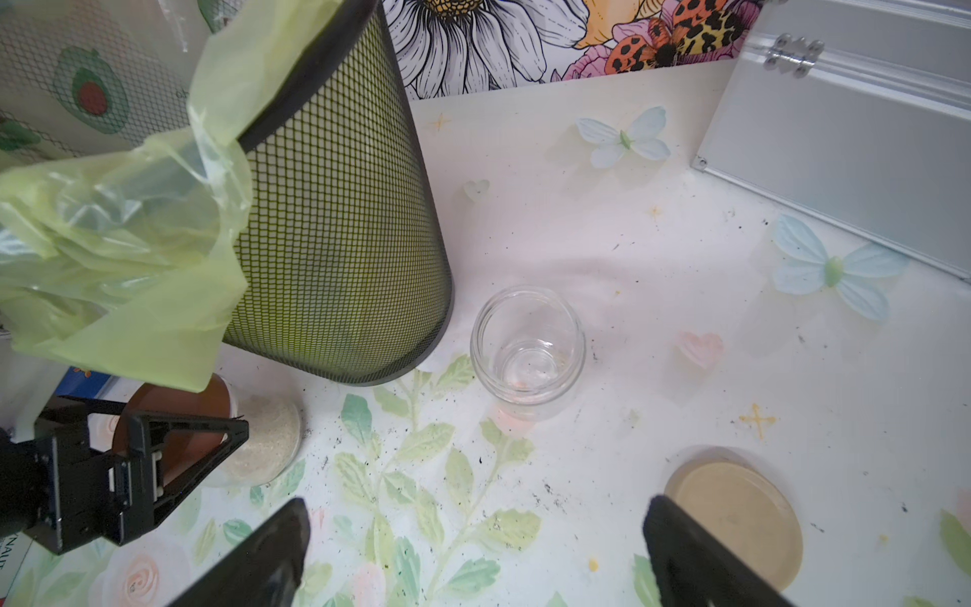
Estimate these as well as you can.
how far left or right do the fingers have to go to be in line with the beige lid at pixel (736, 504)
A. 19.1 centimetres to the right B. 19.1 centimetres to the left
A.
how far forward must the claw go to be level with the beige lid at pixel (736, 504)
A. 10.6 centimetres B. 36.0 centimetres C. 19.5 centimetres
A.
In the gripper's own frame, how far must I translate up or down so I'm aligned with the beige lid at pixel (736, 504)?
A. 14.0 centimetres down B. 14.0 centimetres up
A.
